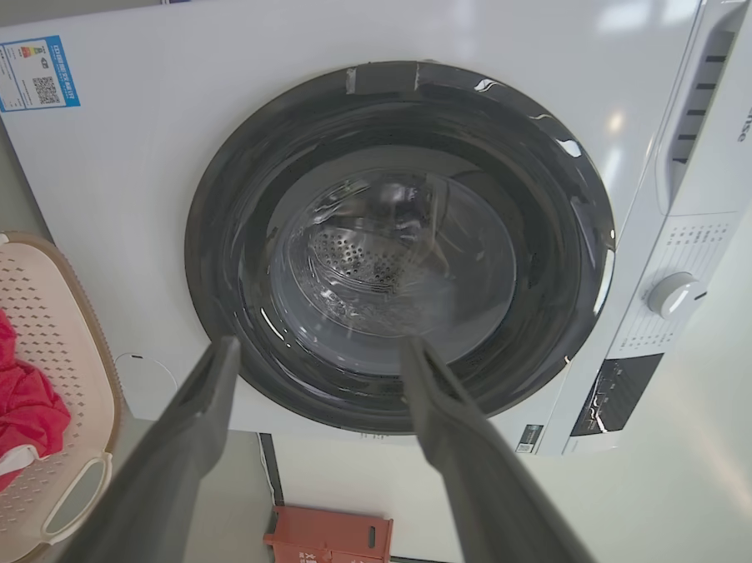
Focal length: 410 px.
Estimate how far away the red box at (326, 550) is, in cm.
135.6
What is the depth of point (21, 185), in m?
0.538
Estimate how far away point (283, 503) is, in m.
1.473
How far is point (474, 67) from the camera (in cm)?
37.4
